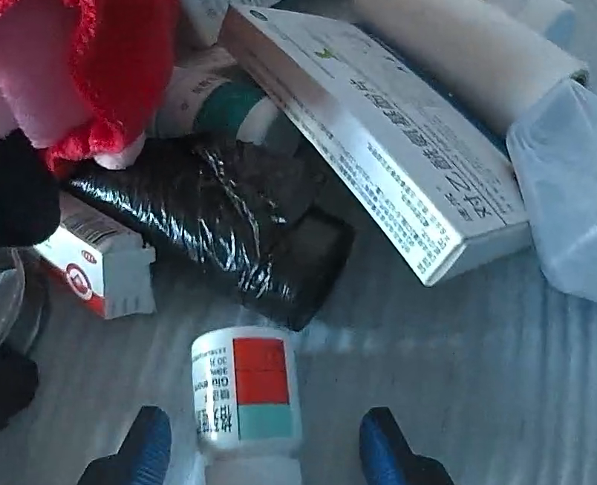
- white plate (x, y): No white plate visible
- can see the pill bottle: 1
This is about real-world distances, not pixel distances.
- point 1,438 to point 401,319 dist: 0.134 m
